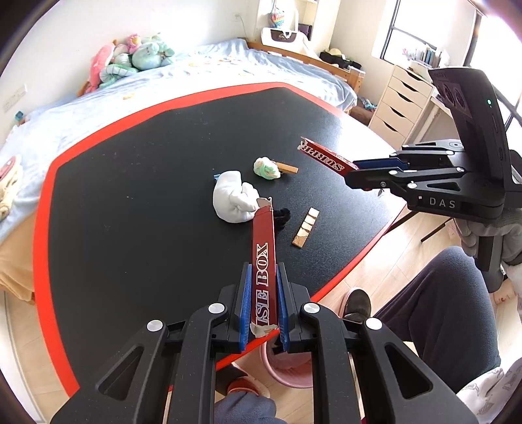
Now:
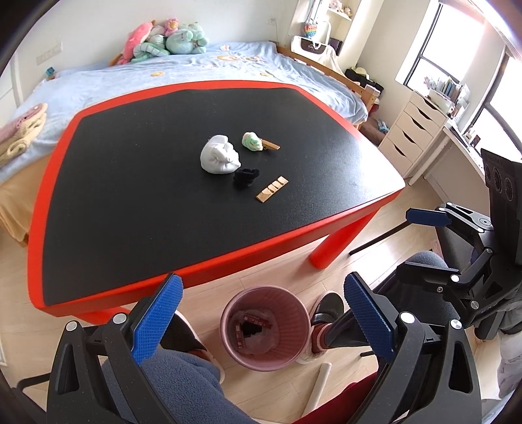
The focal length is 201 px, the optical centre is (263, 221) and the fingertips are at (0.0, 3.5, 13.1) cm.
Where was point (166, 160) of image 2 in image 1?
[172, 214]
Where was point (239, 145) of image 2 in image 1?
[252, 174]
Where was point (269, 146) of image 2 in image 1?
[286, 169]
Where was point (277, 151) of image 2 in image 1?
[296, 174]
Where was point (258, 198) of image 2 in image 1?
[294, 243]
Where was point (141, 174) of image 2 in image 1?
[146, 237]
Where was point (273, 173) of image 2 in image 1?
[300, 204]
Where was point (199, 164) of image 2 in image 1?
[215, 213]
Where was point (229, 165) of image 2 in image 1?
[254, 212]
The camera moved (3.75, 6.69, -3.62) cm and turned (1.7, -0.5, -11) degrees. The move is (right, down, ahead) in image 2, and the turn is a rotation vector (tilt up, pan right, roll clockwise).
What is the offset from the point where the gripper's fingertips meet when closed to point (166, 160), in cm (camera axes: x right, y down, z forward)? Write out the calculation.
In image 1: (172, 214)
Lens distortion: too large to triangulate
Estimated depth ≈ 26.1 cm
Right of the camera ≈ -14.3 cm
Down from the camera ≈ -8.8 cm
Offset = (right, down, depth) − fingertips = (-14.3, -8.8, 26.1) − (0.0, 3.5, 13.1) = (-14.3, -12.3, 13.0) cm
Would closing now pinch that exact spot? no
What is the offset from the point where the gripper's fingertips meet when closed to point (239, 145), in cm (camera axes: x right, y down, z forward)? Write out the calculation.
In image 1: (252, 174)
Lens distortion: too large to triangulate
Estimated depth ≈ 31.1 cm
Right of the camera ≈ -3.9 cm
Down from the camera ≈ -12.4 cm
Offset = (right, down, depth) − fingertips = (-3.9, -12.4, 31.1) − (0.0, 3.5, 13.1) = (-3.9, -15.9, 18.0) cm
Would closing now pinch that exact spot? no
